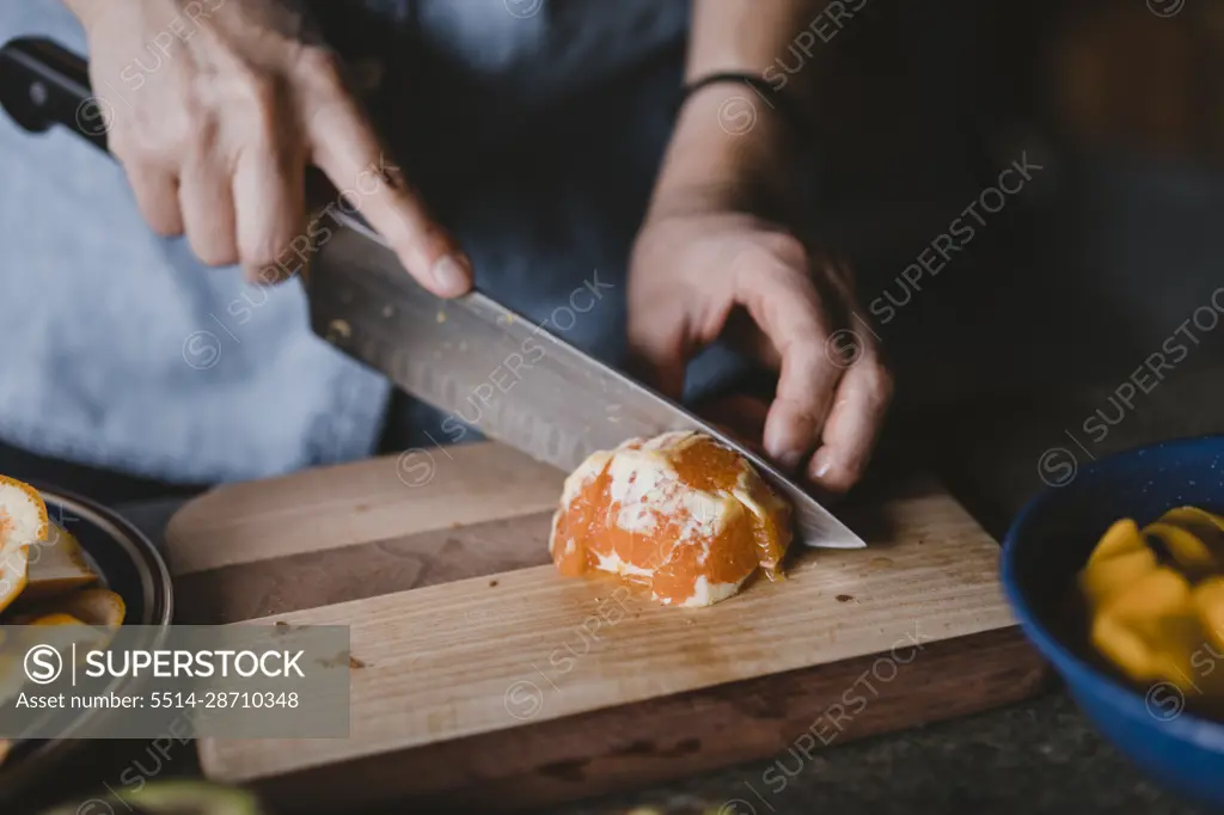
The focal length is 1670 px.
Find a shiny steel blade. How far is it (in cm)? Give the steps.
Pixel: (503, 371)
Opposite edges: (312, 277), (861, 543)
Size in pixels = sqrt((861 - 312)^2 + (543 - 277)^2) = 610 px
Real size ≈ 20.7 cm
Distance = focal length * real size / size in pixels = 1670 * 20.7 / 610 = 56.7 cm
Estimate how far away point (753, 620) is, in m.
0.51
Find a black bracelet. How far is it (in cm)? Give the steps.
Pixel: (764, 96)
Opposite edges: (690, 83), (814, 129)
Size in pixels = sqrt((814 - 690)^2 + (129 - 83)^2) = 132 px
Real size ≈ 5.2 cm
Distance = focal length * real size / size in pixels = 1670 * 5.2 / 132 = 65.8 cm
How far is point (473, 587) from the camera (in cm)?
53.0
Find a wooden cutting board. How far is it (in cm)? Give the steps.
Pixel: (576, 650)
Opposite edges: (179, 619), (1035, 656)
Size in pixels = sqrt((1035 - 179)^2 + (656 - 619)^2) = 857 px
Real size ≈ 25.9 cm
Distance = focal length * real size / size in pixels = 1670 * 25.9 / 857 = 50.5 cm
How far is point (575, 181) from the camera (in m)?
0.67
